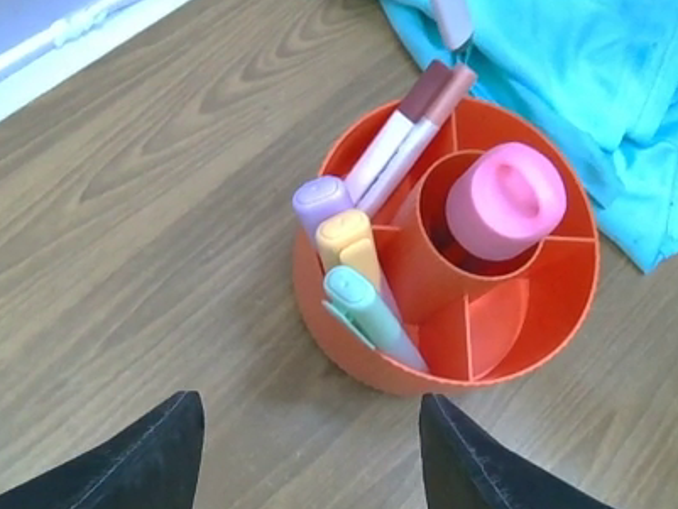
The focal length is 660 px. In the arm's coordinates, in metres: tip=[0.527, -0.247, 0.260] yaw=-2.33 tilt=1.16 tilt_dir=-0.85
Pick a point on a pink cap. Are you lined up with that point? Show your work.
Pink cap: pixel (508, 202)
Going straight down, the gripper lands at: (241, 468)
Offset right in the image ~ 0.092 m
Offset up in the image ~ 0.095 m
Image right, in the arm's axes = (cos(yaw), sin(yaw)) = (cos(-2.33), sin(-2.33)) = (-0.688, -0.725)
Image up, in the arm's axes = (-sin(yaw), cos(yaw)) = (0.725, -0.688)
Move = offset right * image right + offset up * image up = 0.092 * (-0.688, -0.725) + 0.095 * (0.725, -0.688) = (0.006, -0.132) m
Target = tip + move = (0.527, -0.247) + (0.006, -0.132) = (0.533, -0.379) m
Length of the move = sqrt(0.006**2 + (-0.132)**2) = 0.132 m
Lined up (within 0.02 m)? 0.132 >= 0.02, so no
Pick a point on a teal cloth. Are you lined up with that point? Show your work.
Teal cloth: pixel (597, 44)
Going straight down, the gripper lands at: (241, 468)
Offset right in the image ~ 0.237 m
Offset up in the image ~ 0.294 m
Image right, in the arm's axes = (cos(yaw), sin(yaw)) = (cos(-2.33), sin(-2.33)) = (-0.688, -0.725)
Image up, in the arm's axes = (-sin(yaw), cos(yaw)) = (0.725, -0.688)
Move = offset right * image right + offset up * image up = 0.237 * (-0.688, -0.725) + 0.294 * (0.725, -0.688) = (0.050, -0.374) m
Target = tip + move = (0.527, -0.247) + (0.050, -0.374) = (0.577, -0.621) m
Length of the move = sqrt(0.050**2 + (-0.374)**2) = 0.377 m
Lined up (within 0.02 m)? 0.377 >= 0.02, so no
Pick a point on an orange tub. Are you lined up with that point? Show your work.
Orange tub: pixel (486, 328)
Going straight down, the gripper lands at: (241, 468)
Offset right in the image ~ 0.139 m
Offset up in the image ~ 0.081 m
Image right, in the arm's axes = (cos(yaw), sin(yaw)) = (cos(-2.33), sin(-2.33)) = (-0.688, -0.725)
Image up, in the arm's axes = (-sin(yaw), cos(yaw)) = (0.725, -0.688)
Move = offset right * image right + offset up * image up = 0.139 * (-0.688, -0.725) + 0.081 * (0.725, -0.688) = (-0.037, -0.157) m
Target = tip + move = (0.527, -0.247) + (-0.037, -0.157) = (0.490, -0.404) m
Length of the move = sqrt((-0.037)**2 + (-0.157)**2) = 0.161 m
Lined up (within 0.02 m)? 0.161 >= 0.02, so no
